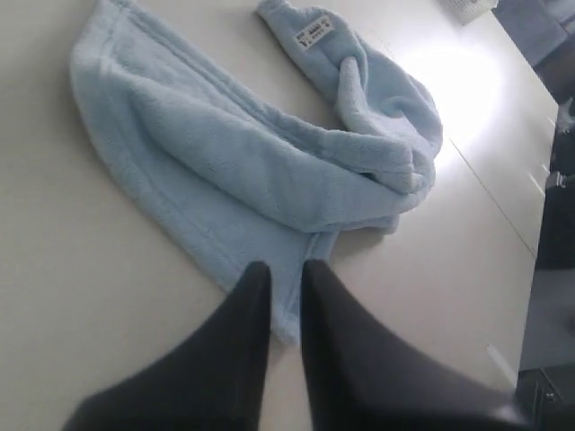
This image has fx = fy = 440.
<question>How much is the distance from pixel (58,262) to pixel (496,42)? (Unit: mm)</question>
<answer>The distance is about 1215 millimetres.</answer>
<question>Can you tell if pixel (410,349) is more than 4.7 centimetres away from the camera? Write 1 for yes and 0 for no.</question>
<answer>1</answer>
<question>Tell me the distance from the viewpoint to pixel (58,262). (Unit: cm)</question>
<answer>The camera is 23.5 centimetres from pixel (58,262).</answer>
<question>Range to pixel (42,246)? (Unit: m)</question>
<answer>Its depth is about 0.234 metres.</answer>
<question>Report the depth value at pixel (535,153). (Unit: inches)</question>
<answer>Approximately 34.9 inches.</answer>
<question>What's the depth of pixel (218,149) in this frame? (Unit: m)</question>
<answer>Approximately 0.304 metres.</answer>
